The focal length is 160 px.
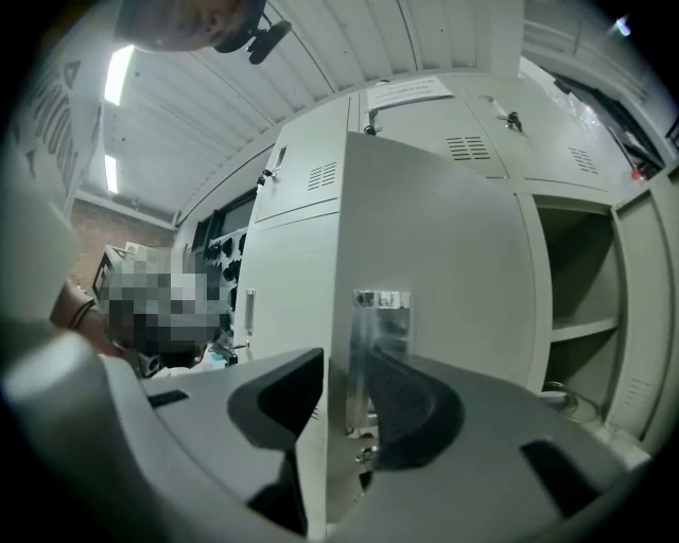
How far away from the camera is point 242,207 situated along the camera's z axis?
2.158 meters

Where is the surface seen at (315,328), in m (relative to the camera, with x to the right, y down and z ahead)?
(-0.047, 0.098, 0.256)

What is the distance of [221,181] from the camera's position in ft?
5.761

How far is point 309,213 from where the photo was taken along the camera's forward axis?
0.312 meters

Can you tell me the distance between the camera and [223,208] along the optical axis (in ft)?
7.723

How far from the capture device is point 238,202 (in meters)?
2.164

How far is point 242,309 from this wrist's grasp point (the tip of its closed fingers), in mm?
344

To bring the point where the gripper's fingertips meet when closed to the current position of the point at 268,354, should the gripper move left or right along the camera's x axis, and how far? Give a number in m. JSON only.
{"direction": "left", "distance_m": 0.147}

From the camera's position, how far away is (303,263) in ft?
0.960

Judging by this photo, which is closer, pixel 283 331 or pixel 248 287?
pixel 283 331

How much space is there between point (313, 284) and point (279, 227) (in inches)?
6.66

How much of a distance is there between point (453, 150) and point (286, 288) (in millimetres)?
400

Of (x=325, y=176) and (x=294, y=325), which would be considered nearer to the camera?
(x=294, y=325)

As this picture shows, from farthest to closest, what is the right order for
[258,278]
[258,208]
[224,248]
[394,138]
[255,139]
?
[224,248]
[255,139]
[258,208]
[258,278]
[394,138]

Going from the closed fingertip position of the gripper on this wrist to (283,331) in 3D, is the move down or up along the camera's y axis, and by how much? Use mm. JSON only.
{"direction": "down", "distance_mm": 65}

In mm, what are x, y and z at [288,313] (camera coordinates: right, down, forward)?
(-105, 82, 287)

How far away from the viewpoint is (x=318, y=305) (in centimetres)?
26.2

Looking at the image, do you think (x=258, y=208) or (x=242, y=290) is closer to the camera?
(x=242, y=290)

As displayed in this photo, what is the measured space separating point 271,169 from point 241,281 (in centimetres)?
35.1

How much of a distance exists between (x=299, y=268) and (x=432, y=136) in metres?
0.362

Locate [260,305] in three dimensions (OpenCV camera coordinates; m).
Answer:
(-0.183, 0.080, 0.324)

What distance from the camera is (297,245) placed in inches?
12.13

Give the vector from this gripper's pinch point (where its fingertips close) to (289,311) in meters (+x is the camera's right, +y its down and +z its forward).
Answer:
(-0.095, 0.025, 0.180)

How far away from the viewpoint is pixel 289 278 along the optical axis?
30.1 centimetres

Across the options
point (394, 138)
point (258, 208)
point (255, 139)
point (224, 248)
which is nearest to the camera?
point (394, 138)

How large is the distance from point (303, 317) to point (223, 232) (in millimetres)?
2916

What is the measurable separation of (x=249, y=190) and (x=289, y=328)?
8.090 feet
